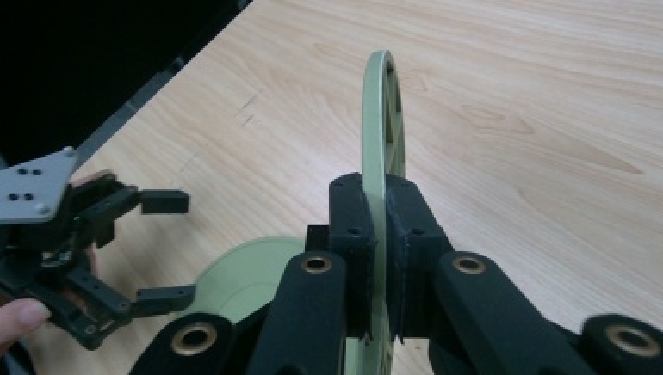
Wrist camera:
Operator: Is the distance from the camera to point (61,16) smaller than the distance from the camera to point (579,107)? (Y/N)
Robot: N
Operator: How far is point (161,73) from where the picture was taken? Tell me briefly.
Robot: Its depth is about 143.0 centimetres.
Operator: From point (498,219), how far is point (579,107)? Tell me briefly.
Robot: Just about 11.1 centimetres.
Operator: How much extra distance from the camera does point (377,26) have compared with point (498,219)? Tell me briefly.
Robot: Something like 14.1 centimetres.
Operator: How far is point (161,73) away from point (377,26)? Tell me briefly.
Robot: Just about 127.4 centimetres.
Operator: depth of point (131,346)
Tell me briefly.
Robot: 31.3 centimetres, roughly.
